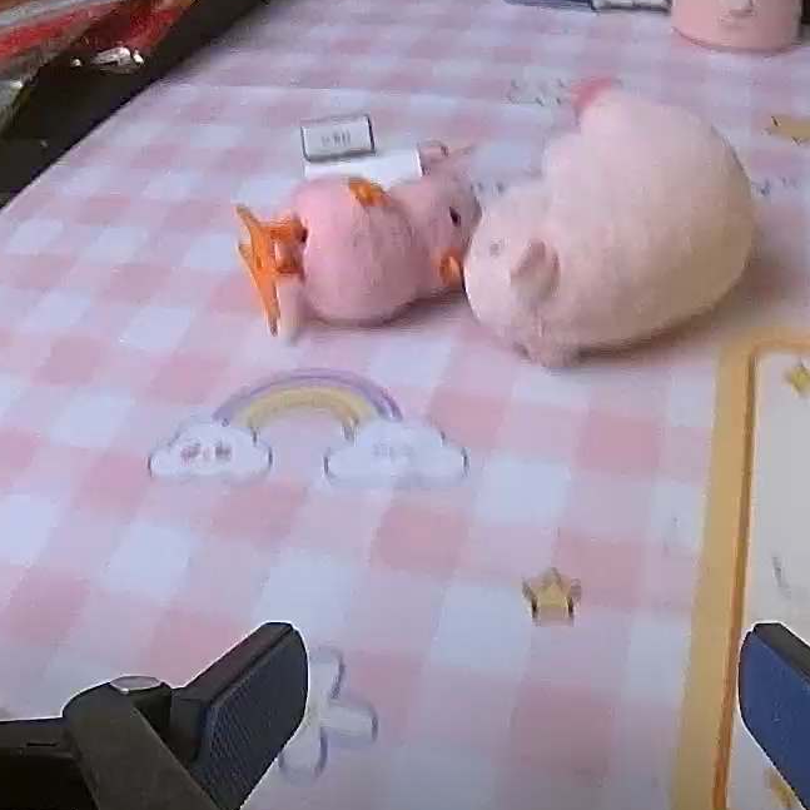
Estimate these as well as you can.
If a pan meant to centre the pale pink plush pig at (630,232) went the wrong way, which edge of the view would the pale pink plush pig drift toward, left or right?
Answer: right
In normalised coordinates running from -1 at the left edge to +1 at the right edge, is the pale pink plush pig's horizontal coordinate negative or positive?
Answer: positive
